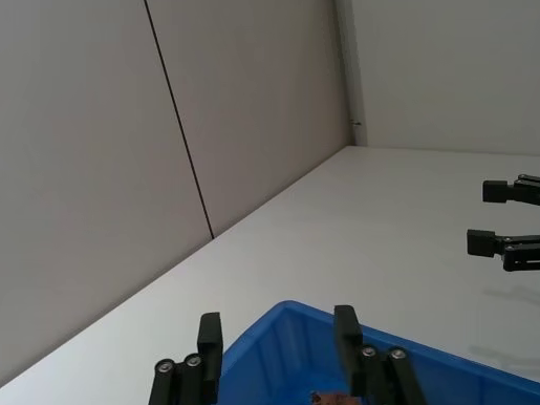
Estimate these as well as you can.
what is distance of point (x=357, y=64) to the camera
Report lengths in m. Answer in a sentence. The z-distance from the camera to point (x=357, y=64) is 0.813 m.
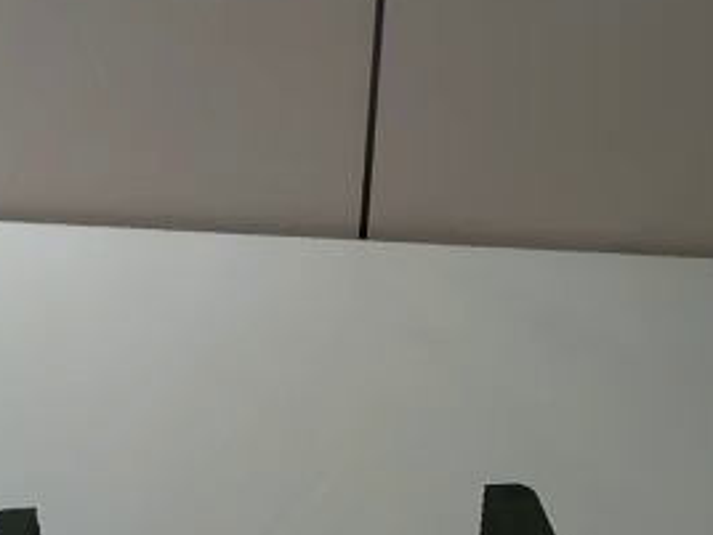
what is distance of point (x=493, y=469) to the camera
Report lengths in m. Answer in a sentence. The z-distance from the camera to point (x=493, y=469) is 0.406 m.
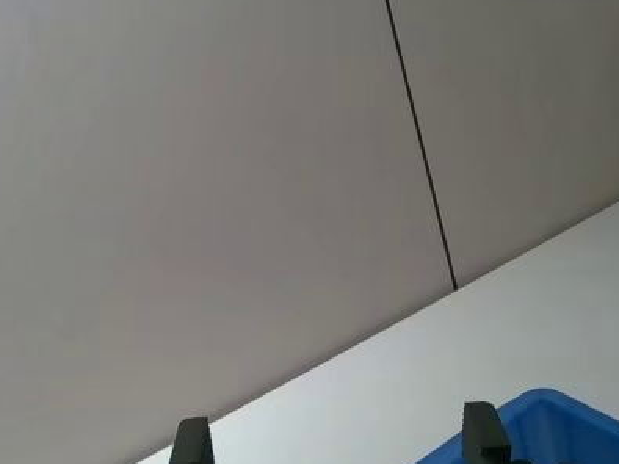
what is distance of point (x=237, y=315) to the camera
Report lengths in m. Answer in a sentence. The z-distance from the camera to point (x=237, y=315) is 0.553 m.
